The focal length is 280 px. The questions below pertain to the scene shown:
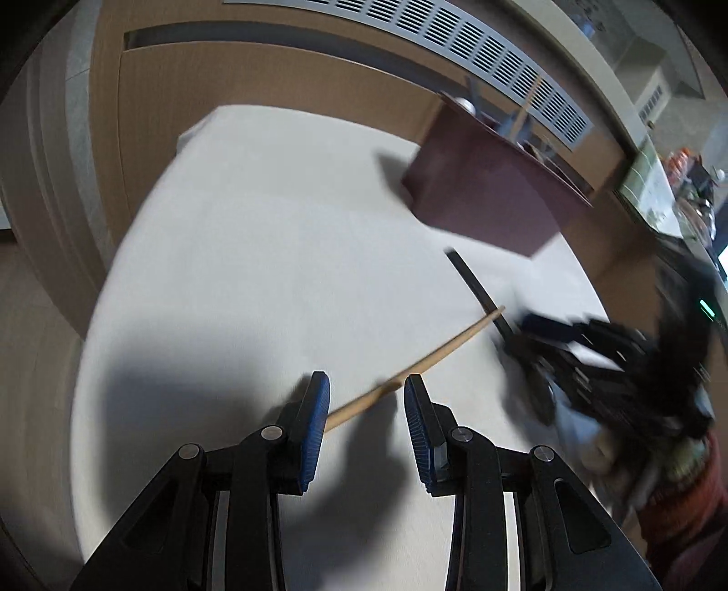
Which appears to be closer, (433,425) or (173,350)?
(433,425)

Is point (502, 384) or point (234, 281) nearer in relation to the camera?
point (234, 281)

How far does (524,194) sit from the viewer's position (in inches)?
7.99

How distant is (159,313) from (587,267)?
989mm

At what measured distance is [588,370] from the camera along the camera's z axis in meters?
0.126

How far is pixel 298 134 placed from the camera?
0.250 meters

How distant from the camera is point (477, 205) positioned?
0.215 meters

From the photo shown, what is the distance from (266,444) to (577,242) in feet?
2.630

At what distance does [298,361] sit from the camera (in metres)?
0.129

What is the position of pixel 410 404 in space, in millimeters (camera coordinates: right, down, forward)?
(18, 38, 104)

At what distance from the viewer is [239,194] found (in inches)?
6.84

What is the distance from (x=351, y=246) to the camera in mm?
184

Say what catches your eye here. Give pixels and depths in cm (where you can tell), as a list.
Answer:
- maroon holder [492,195]: 20.4 cm
- thin wooden stick [436,355]: 16.1 cm
- white table [250,272]: 14.5 cm
- grey vent grille [455,41]

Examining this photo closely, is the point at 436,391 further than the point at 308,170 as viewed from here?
No

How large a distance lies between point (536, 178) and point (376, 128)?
23.4cm

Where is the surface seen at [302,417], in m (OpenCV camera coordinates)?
(-0.021, 0.037, 0.087)

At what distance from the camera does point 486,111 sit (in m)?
0.308

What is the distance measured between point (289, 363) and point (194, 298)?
0.060 m
